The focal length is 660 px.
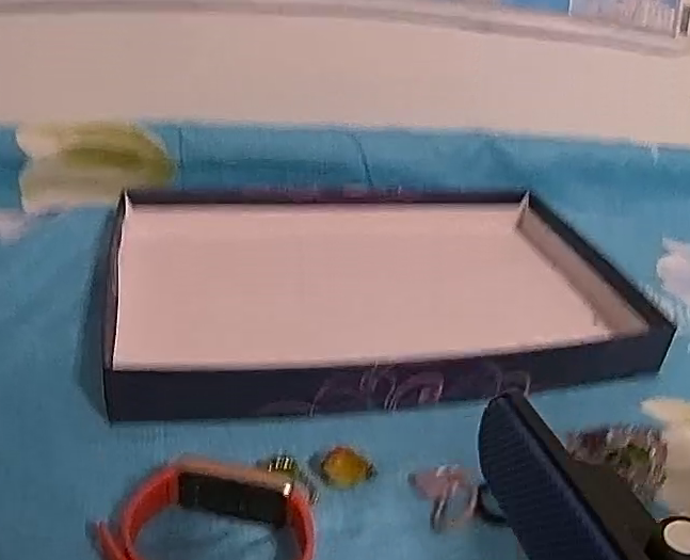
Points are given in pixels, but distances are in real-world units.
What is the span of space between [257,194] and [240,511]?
0.245m

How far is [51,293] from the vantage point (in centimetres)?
33.6

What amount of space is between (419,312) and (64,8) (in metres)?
0.336

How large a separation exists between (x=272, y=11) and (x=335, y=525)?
14.85 inches

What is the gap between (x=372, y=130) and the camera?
0.525 metres

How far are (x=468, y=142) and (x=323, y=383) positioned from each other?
0.327 meters

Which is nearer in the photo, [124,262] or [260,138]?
[124,262]

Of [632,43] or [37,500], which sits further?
[632,43]

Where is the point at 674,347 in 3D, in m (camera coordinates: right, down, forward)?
(0.206, 0.045, 0.369)

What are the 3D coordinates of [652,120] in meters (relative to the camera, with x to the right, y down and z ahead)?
(0.315, -0.149, 0.595)

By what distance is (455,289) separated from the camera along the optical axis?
15.79 inches

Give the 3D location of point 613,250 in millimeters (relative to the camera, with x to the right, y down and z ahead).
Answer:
(210, -19, 479)

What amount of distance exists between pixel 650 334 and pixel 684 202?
348 millimetres

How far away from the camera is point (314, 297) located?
373 mm

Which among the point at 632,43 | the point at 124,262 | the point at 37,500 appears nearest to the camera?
the point at 37,500

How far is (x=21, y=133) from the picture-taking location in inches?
17.69

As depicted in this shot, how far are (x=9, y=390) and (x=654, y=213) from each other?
539 millimetres

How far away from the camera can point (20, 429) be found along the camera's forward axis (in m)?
0.248

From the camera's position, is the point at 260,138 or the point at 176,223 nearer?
the point at 176,223

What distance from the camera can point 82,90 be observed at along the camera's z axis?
459mm

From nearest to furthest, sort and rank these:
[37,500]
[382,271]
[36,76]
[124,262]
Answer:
1. [37,500]
2. [124,262]
3. [382,271]
4. [36,76]

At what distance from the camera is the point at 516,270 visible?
0.434 m

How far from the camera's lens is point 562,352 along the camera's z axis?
1.018 feet
